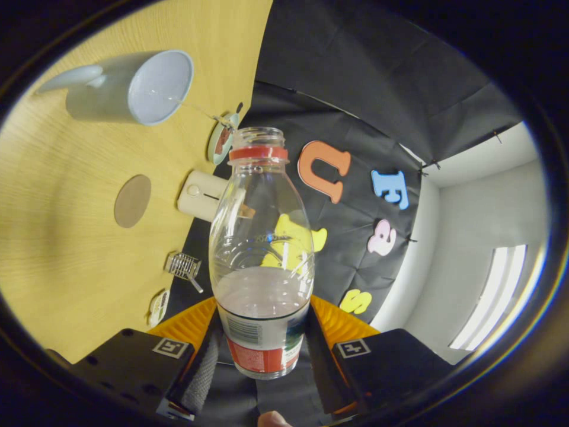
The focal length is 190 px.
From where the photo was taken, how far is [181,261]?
1.635ft

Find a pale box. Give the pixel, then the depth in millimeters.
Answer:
(198, 194), 425 millimeters

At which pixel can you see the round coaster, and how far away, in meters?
[132, 200], 0.223 meters

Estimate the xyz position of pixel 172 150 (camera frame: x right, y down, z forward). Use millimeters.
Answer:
(-196, -133, 290)

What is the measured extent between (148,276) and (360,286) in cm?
116.6

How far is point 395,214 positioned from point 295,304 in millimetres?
1345

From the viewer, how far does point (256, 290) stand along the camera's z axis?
0.089 m

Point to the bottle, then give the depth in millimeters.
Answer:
(261, 249), 90 millimeters

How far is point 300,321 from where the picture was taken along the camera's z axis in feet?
0.331

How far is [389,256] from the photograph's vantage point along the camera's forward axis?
3.906ft

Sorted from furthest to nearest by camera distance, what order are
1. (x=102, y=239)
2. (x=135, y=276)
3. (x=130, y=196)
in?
(x=135, y=276), (x=130, y=196), (x=102, y=239)

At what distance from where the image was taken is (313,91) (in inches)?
34.44

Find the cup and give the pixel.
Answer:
(138,88)

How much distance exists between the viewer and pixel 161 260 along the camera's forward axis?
43.6cm

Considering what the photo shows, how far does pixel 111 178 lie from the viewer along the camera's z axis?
15.3cm

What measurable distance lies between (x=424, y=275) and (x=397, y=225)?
1126mm

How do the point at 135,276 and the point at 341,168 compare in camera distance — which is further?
the point at 341,168

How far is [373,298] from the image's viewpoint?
1163 millimetres

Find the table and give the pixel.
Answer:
[56,255]

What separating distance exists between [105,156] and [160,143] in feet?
0.403

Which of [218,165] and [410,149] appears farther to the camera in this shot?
[410,149]

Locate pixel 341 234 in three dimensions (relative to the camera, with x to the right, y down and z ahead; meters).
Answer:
(0.314, 0.128, 1.026)
